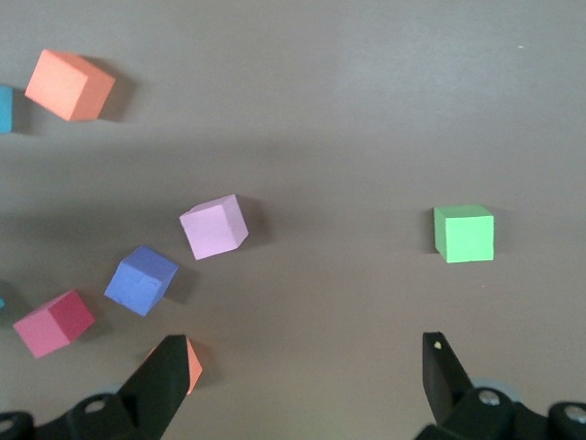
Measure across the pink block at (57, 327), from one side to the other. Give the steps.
Actual size ~ 6.2 cm
Edge pixels: (42, 305), (68, 343)
Size in pixels = sqrt((68 - 42)**2 + (343 - 305)**2) = 46 px
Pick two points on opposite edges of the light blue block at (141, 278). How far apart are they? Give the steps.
Actual size ~ 8.1 cm
Edge pixels: (126, 306), (156, 252)
Size in pixels = sqrt((156 - 126)**2 + (306 - 252)**2) = 62 px
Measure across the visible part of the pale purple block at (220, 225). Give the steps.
Actual size ~ 7.5 cm
Edge pixels: (186, 237), (242, 218)
Size in pixels = sqrt((242 - 186)**2 + (237 - 218)**2) = 59 px
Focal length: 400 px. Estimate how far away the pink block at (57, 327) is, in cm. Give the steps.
Depth = focal length * actual size / size in pixels = 400 * 6.2 / 46 = 53.9 cm
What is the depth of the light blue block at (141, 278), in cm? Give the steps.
Depth = focal length * actual size / size in pixels = 400 * 8.1 / 62 = 52.3 cm
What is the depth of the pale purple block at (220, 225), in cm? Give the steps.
Depth = focal length * actual size / size in pixels = 400 * 7.5 / 59 = 50.8 cm
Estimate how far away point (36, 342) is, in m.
0.55
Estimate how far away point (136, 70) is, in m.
0.53
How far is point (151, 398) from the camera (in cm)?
11.9
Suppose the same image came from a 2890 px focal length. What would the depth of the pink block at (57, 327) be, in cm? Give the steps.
Depth = focal length * actual size / size in pixels = 2890 * 6.2 / 46 = 389.5 cm
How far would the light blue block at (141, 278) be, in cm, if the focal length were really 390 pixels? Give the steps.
Depth = focal length * actual size / size in pixels = 390 * 8.1 / 62 = 51.0 cm
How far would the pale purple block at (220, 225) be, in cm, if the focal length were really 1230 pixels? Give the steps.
Depth = focal length * actual size / size in pixels = 1230 * 7.5 / 59 = 156.4 cm
